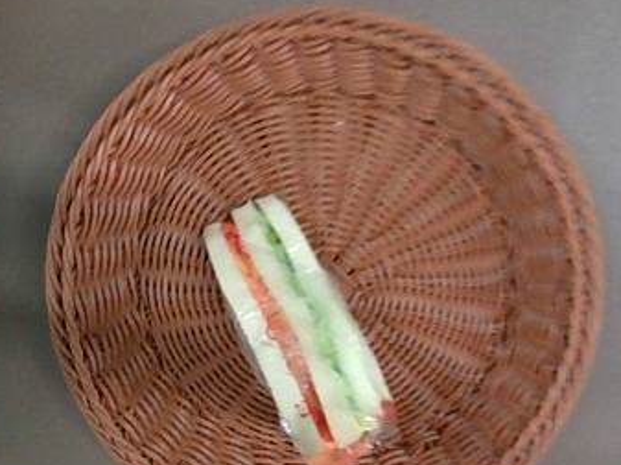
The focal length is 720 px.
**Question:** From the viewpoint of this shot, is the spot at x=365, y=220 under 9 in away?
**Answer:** no

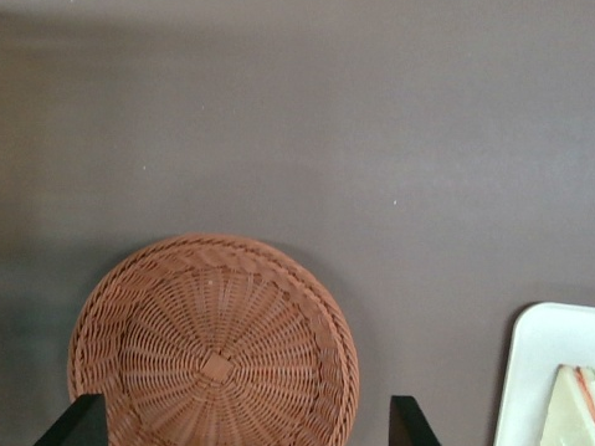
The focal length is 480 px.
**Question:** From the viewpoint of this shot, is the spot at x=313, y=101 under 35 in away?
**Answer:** yes

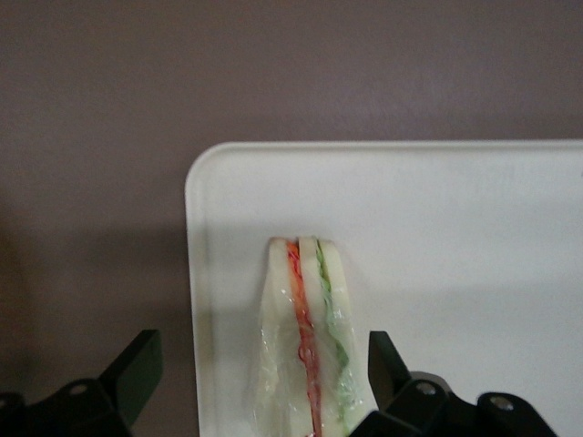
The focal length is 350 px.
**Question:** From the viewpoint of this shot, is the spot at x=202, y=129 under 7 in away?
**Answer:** no

